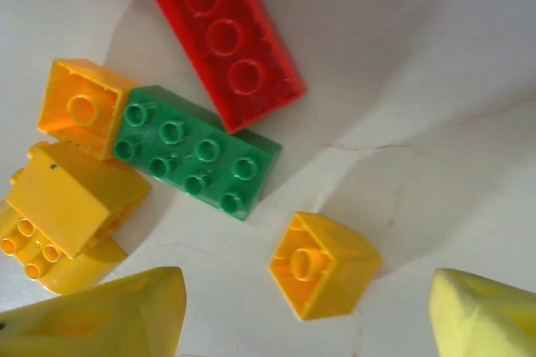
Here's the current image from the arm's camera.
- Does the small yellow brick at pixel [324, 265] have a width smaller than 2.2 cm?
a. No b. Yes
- a
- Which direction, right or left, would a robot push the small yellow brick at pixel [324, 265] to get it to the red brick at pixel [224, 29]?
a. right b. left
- b
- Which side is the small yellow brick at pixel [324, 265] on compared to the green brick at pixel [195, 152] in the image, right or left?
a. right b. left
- a
